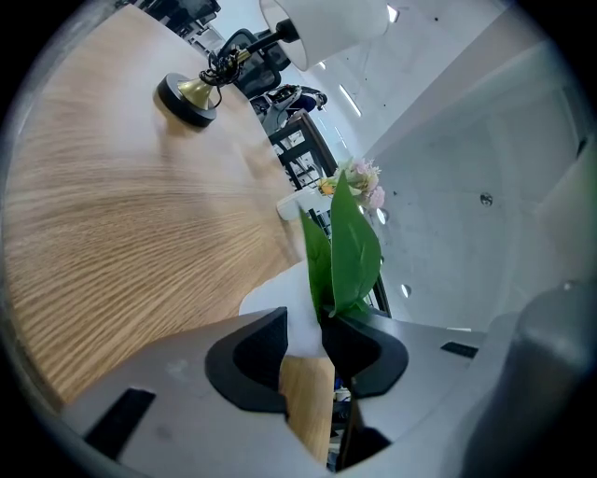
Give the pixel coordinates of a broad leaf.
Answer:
(356, 247)

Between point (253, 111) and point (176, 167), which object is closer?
point (176, 167)

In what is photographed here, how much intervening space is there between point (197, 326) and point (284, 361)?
0.138 meters

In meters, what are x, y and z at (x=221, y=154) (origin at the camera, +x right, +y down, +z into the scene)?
(-0.151, -0.160, 0.225)

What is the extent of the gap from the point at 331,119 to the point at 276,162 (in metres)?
5.099

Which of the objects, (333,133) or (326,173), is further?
(333,133)

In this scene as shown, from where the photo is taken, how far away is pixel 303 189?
1.193ft

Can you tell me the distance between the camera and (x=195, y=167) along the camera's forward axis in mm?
156

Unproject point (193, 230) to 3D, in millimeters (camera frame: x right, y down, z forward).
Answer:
(-115, -9, 130)

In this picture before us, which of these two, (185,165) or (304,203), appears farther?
(304,203)

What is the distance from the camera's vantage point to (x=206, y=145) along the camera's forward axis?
0.623 ft

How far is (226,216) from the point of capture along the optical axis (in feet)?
0.613

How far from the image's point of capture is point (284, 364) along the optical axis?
15.8cm

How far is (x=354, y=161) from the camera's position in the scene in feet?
1.112

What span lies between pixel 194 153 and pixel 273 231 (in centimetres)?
21.1

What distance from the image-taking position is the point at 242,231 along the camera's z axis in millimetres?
211

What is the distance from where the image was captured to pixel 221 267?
14.7cm

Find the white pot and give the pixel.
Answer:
(301,321)

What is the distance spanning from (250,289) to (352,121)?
570.4 centimetres
